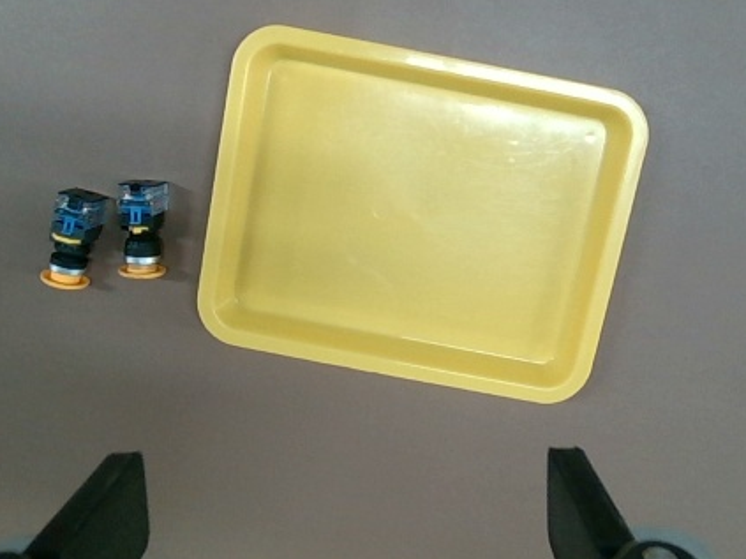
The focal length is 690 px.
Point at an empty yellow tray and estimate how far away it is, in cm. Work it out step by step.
Pixel: (406, 351)
Edges: (215, 177), (620, 255)
Size in the image = √((620 − 215)² + (255 − 177)²) = 412 px
True size ≈ 33.3 cm
Distance = focal length × true size ÷ size in the image = 690 × 33.3 ÷ 412 = 55.8 cm
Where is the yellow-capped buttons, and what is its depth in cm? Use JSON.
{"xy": [143, 228], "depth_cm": 55.0}
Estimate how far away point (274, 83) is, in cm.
56.3
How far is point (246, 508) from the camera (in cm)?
62.1
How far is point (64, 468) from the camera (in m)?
0.621
